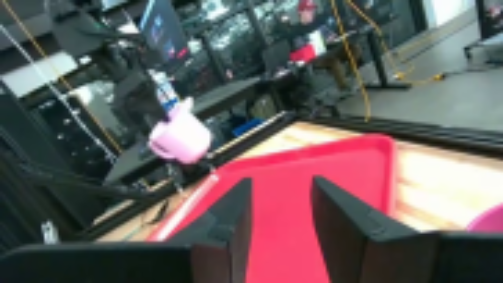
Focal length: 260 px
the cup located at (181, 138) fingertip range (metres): 0.376
